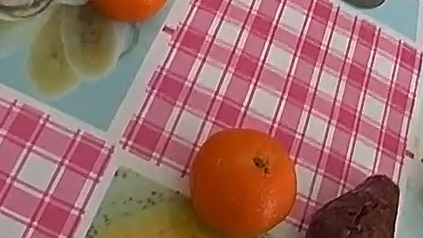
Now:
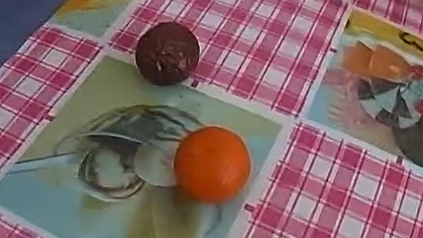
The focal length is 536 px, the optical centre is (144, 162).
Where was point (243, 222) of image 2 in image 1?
[163, 45]
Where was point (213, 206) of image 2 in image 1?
[129, 25]
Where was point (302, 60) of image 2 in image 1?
out of view
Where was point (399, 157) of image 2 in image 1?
out of view
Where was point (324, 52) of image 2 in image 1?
out of view
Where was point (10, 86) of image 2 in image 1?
out of view
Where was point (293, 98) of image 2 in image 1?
out of view
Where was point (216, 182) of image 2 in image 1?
out of view
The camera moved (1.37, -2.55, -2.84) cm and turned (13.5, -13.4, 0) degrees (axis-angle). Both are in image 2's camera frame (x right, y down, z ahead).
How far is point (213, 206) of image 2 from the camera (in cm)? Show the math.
In image 1: (129, 25)
Lens distortion: small
Corrected for the turn = (129, 25) rotated by (-13.5, 13.4, 0) degrees = (255, 153)
Parallax in y = 153 - 206 = -53 px
Pixels from centre = 153 - 162 = -9 px
Depth = (focal length * move down - pixels from centre * move ahead) / parallax = (536 * (-2.55) - (-9) * (-2.84)) / (-53) = (-1366.8 - 25.56) / (-53) = -1392.36 / (-53) = 26.3 cm
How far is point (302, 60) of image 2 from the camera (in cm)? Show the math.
In image 1: out of view, so can't triangulate
Depth ~ 30.5 cm
